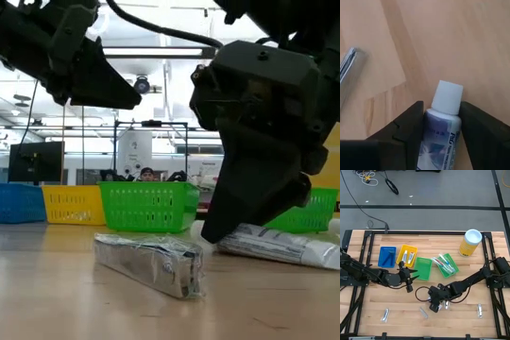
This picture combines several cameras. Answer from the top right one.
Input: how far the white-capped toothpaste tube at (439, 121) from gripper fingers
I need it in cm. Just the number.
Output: 2.7
